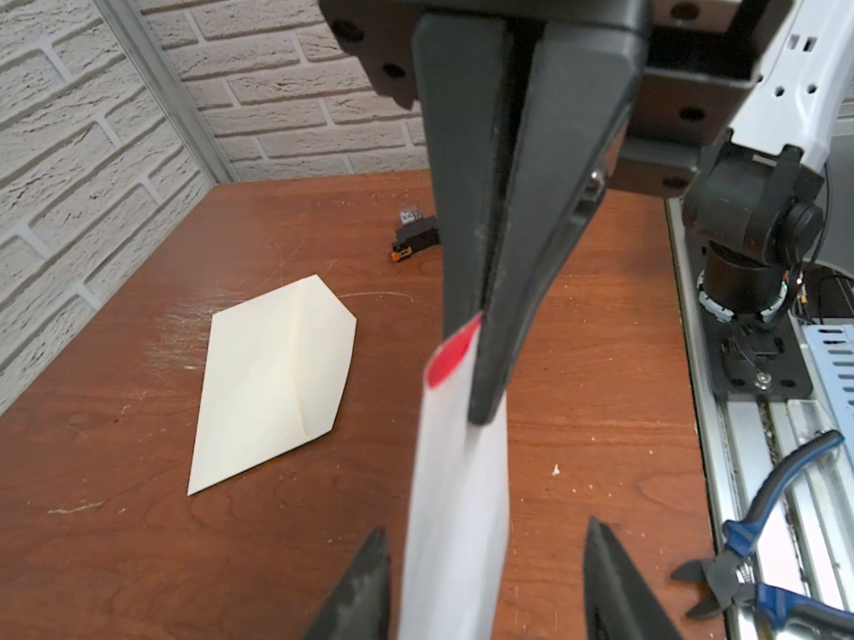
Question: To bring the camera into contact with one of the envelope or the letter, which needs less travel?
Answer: the letter

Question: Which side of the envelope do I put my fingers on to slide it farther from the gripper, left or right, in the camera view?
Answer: right

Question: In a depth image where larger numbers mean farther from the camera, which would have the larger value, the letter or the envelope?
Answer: the envelope

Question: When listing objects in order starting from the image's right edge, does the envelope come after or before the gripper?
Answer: after

